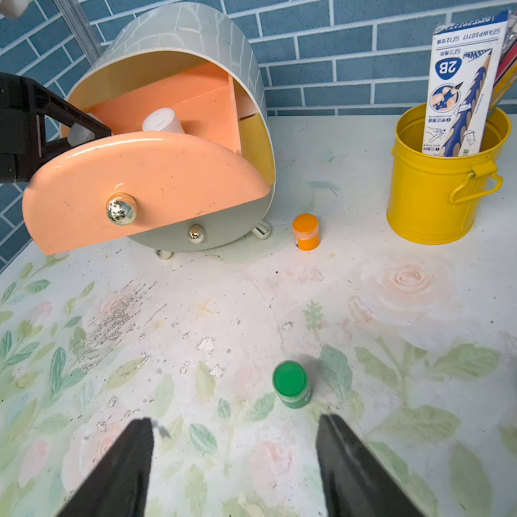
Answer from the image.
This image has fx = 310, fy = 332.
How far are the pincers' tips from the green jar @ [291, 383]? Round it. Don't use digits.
Eight inches
